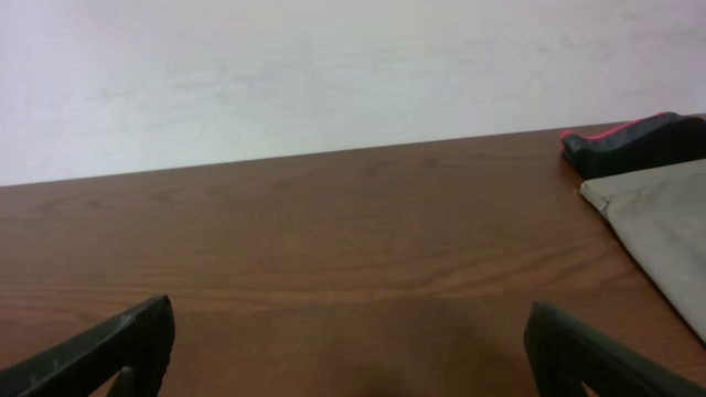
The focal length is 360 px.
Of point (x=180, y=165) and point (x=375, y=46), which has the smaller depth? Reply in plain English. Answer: point (x=375, y=46)
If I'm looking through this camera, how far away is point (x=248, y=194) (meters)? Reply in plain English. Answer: Somewhere near 0.527m.
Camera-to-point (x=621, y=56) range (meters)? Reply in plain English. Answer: Depth: 0.511m.
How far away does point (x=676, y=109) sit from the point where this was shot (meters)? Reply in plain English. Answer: 0.546m, roughly.
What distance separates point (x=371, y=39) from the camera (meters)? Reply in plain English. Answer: Maybe 0.512m.
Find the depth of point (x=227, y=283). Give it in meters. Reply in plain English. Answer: It's about 0.367m away.
